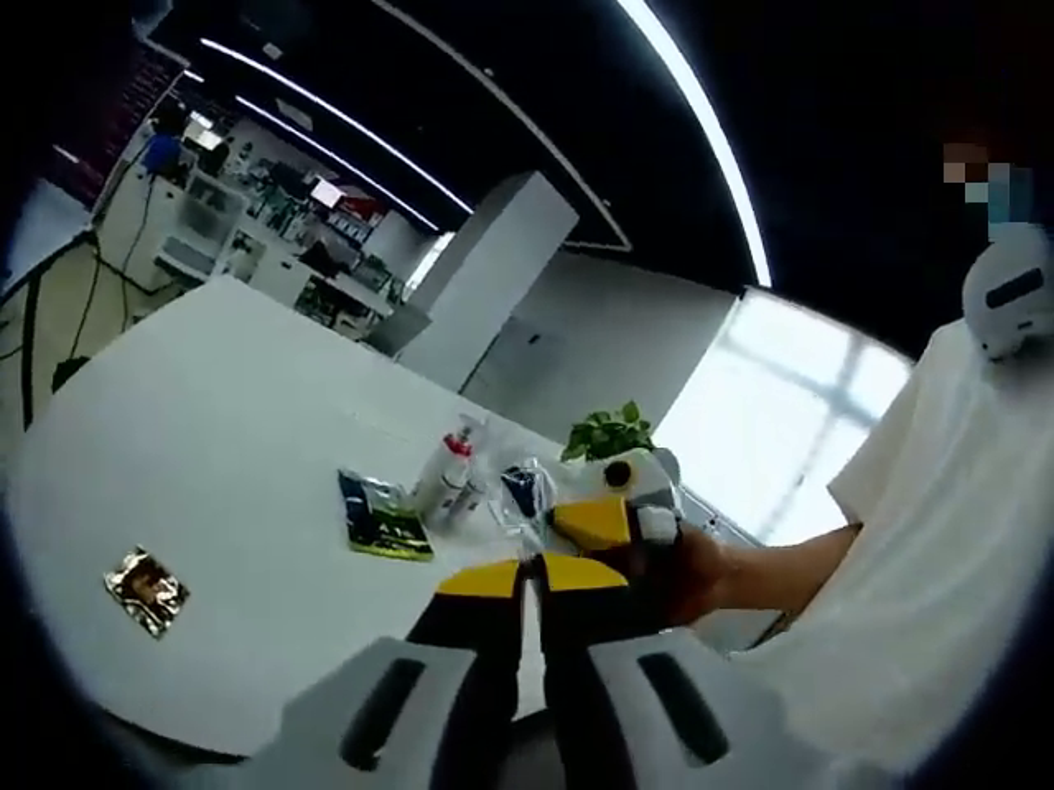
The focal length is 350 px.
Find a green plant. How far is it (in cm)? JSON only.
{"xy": [611, 433], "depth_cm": 113.8}
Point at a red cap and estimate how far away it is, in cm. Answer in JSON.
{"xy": [457, 443], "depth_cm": 48.0}
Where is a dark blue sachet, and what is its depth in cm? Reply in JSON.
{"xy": [366, 492], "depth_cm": 43.1}
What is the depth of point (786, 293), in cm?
226.2
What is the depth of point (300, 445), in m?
0.418
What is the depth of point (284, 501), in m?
0.306
